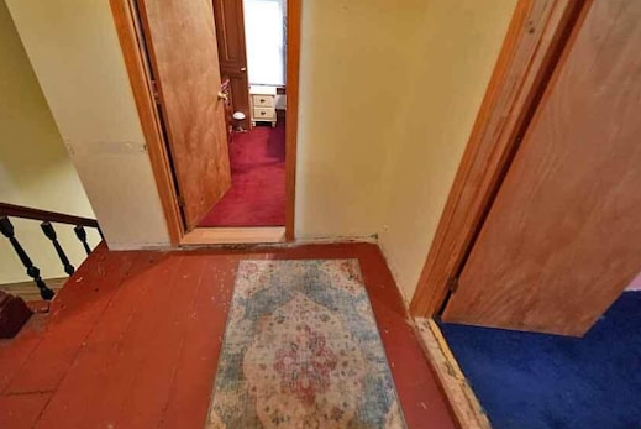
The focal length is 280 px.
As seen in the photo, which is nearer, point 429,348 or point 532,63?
point 532,63

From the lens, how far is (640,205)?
39.2 inches

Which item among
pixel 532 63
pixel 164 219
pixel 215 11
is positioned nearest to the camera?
pixel 532 63

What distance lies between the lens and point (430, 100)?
127 cm

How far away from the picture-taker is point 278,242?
1974 millimetres

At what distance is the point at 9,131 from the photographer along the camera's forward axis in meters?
2.05

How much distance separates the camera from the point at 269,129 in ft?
14.2

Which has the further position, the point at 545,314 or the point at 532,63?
the point at 545,314

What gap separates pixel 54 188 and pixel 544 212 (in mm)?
3461

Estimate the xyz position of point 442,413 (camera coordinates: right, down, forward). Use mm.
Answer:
(494, 803, 1187)

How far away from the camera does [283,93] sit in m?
4.45

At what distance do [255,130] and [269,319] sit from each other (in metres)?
3.41

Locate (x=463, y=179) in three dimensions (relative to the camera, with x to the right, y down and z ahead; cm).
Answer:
(54, -13, 106)

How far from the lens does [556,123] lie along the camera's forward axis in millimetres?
844

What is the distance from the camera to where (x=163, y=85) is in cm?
148

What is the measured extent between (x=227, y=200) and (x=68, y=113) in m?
1.26

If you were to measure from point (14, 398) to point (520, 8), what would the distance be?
7.44ft

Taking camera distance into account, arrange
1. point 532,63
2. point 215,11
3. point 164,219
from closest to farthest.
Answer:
point 532,63
point 164,219
point 215,11

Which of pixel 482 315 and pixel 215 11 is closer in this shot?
pixel 482 315

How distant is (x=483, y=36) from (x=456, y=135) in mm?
337

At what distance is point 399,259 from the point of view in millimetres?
1693

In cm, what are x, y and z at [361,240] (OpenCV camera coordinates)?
(29, 18, 205)

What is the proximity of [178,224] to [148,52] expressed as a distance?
1.02m
